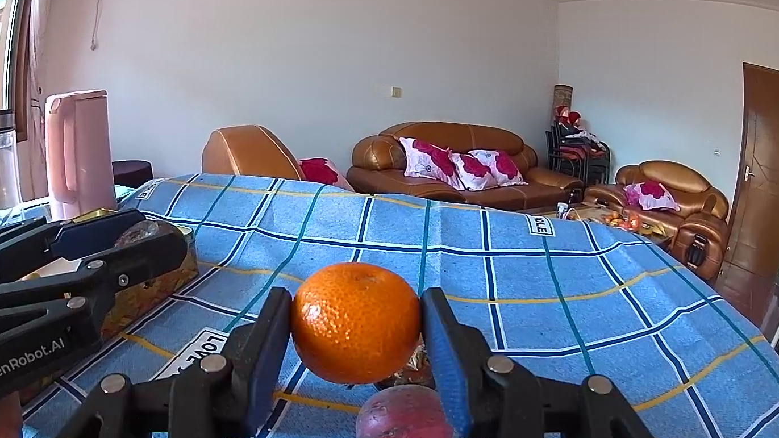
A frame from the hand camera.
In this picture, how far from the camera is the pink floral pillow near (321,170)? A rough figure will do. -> approx. 83 inches
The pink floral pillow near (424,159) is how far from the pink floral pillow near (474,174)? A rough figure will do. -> approx. 17 inches
